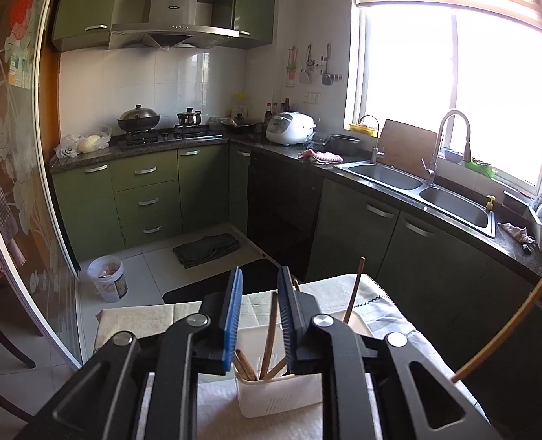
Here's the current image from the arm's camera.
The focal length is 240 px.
proximity winner the white holder at x=280, y=395 vs the table at x=390, y=312:
the white holder
proximity winner the point at x=379, y=162 vs the steel sink at x=457, y=204:
the steel sink at x=457, y=204
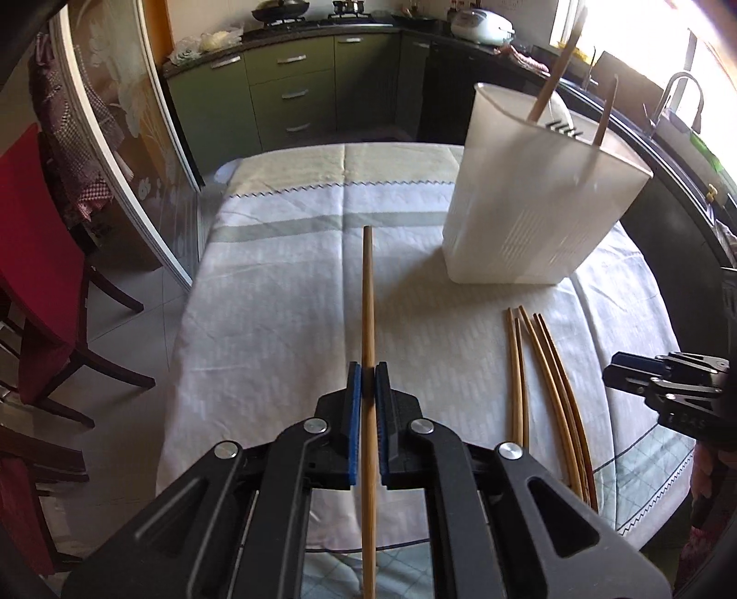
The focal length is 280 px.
proximity winner the white utensil holder at x=535, y=207 vs the point at x=299, y=97:
the white utensil holder at x=535, y=207
proximity winner the pale patterned cloth at x=285, y=295 vs the point at x=223, y=417:
the point at x=223, y=417
